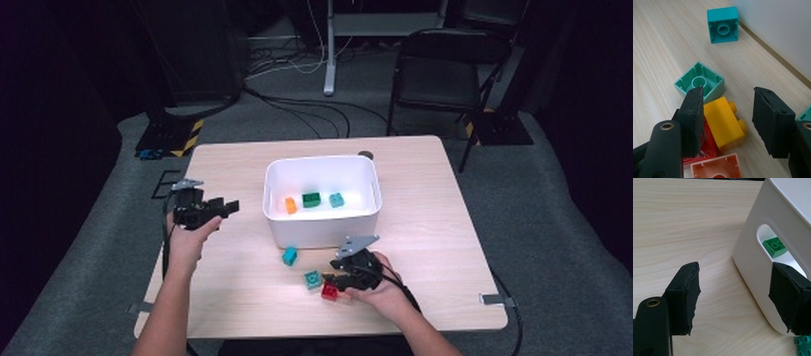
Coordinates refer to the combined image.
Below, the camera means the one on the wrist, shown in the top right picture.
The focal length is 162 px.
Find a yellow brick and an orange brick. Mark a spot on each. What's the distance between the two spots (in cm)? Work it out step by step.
Yellow brick: at (723, 122), depth ≈ 11.1 cm
Orange brick: at (716, 168), depth ≈ 10.7 cm
Offset across the image ≈ 3.0 cm
Depth offset = 11.1 - 10.7 = 0.4 cm
Straight-line distance = √(offset across the image² + depth offset²) = √(3.0² + 0.4²) = 3.0 cm
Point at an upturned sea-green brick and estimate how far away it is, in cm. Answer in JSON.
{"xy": [701, 82], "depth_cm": 14.4}
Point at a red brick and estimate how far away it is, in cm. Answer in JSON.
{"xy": [706, 145], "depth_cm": 11.5}
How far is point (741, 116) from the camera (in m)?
0.142
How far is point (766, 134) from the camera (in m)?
0.080
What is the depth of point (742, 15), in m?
0.177
